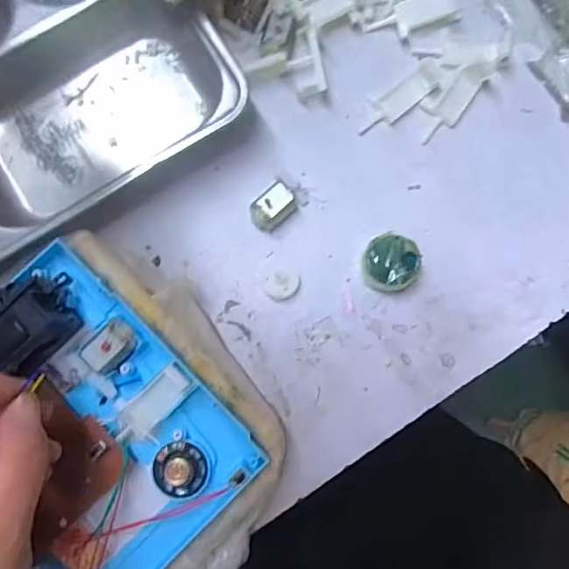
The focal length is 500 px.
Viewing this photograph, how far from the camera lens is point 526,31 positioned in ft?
1.07

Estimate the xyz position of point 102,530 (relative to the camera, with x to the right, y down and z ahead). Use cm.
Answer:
(-9.3, 12.6, 25.9)

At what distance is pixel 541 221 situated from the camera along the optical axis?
1.023 ft

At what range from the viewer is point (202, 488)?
26.3 centimetres

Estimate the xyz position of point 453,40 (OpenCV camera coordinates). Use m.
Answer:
(0.109, -0.157, 0.325)

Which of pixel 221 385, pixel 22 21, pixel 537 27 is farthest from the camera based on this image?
pixel 537 27

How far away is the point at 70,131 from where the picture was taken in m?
0.32

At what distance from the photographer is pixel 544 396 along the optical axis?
975 millimetres

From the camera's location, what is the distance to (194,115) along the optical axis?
0.32 metres

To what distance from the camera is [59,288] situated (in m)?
0.26

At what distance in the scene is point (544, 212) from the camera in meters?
0.31

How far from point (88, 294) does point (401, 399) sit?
0.19 meters

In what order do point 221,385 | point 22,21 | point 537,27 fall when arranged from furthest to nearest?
point 537,27
point 22,21
point 221,385

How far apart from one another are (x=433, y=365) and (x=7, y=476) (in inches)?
8.92

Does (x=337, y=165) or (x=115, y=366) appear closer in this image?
(x=115, y=366)

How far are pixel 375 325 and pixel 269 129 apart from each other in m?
0.14

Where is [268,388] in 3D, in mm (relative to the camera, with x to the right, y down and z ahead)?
(-10, 63, 304)

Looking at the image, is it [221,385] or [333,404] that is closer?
[221,385]

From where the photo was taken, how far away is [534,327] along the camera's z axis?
0.999 feet

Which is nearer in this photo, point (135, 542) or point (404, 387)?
point (135, 542)

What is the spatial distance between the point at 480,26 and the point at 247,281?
0.22 metres

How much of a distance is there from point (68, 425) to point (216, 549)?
0.331 ft

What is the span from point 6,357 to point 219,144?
17.2 cm
